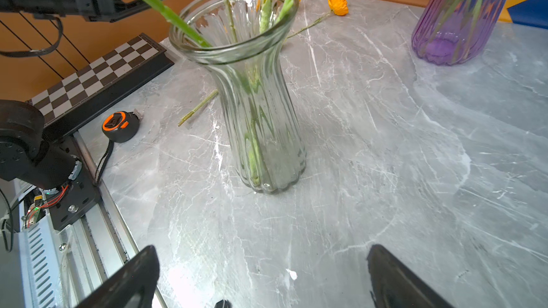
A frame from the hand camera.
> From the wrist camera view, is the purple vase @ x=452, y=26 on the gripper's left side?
No
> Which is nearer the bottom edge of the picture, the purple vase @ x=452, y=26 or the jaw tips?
The jaw tips
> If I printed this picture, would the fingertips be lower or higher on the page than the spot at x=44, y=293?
Higher
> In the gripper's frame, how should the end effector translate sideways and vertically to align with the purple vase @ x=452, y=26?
Right by 30.9 centimeters; up by 7.8 centimeters
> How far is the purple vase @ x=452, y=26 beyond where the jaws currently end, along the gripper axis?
Around 31.1 centimeters
